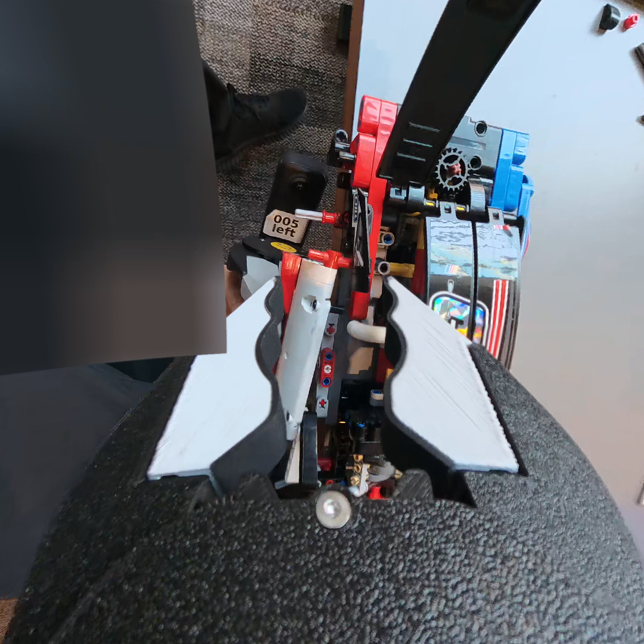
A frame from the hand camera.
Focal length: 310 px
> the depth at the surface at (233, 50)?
72.8 centimetres.
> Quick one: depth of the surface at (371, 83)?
17.6 centimetres.
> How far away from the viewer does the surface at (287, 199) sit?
27.7 centimetres.
